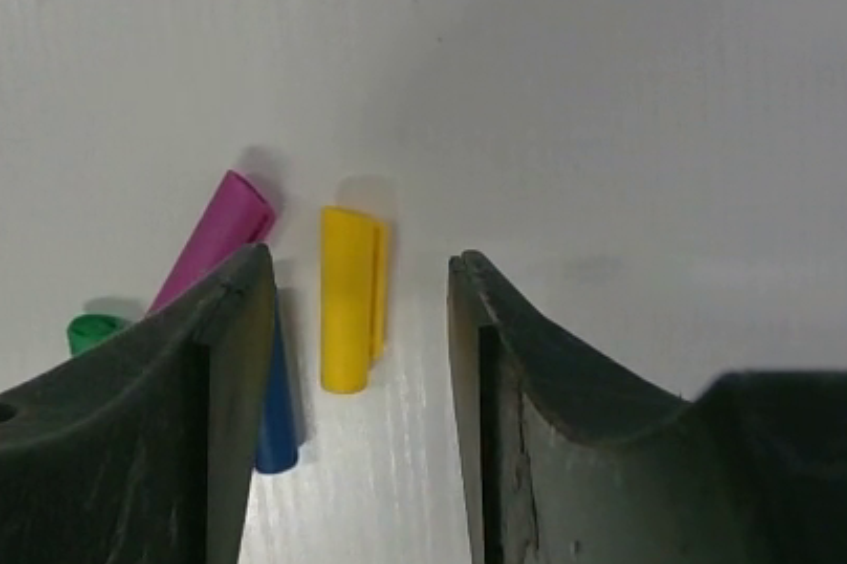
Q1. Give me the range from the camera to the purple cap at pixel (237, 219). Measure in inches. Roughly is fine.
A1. 7 inches

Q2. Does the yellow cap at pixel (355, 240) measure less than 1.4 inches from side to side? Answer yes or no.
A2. yes

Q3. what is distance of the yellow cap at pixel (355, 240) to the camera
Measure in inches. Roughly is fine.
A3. 7 inches

